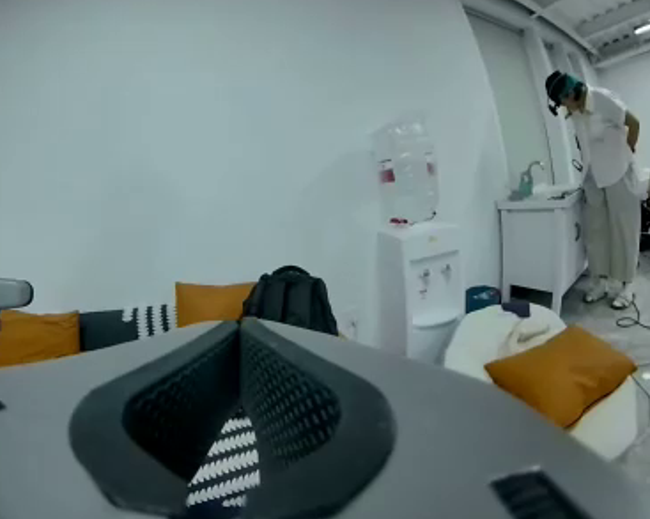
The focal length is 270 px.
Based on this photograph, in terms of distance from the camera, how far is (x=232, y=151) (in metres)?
1.095

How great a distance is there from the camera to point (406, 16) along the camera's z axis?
4.574 ft

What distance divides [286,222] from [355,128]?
0.625 metres

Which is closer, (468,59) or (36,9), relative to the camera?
(36,9)

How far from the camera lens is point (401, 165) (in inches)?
45.15

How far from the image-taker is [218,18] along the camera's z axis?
0.927 m

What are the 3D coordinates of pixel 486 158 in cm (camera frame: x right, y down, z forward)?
(119.2, -65.2, 181.7)

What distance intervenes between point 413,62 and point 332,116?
0.757 metres

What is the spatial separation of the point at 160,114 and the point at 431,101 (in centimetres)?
159.8

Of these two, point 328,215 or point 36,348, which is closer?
point 36,348

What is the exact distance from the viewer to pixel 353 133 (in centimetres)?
133.4

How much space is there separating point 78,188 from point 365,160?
1.438 metres

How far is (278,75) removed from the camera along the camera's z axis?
43.95 inches

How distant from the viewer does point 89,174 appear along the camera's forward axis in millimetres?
835

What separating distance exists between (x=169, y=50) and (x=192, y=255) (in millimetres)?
1019

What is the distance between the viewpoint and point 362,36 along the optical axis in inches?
50.24

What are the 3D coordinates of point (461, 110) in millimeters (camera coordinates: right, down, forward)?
(990, -943, 1661)

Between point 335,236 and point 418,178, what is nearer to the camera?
point 418,178

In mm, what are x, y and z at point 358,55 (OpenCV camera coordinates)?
(260, -1121, 1283)

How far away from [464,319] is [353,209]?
2.390 ft

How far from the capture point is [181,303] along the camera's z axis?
3.297 feet
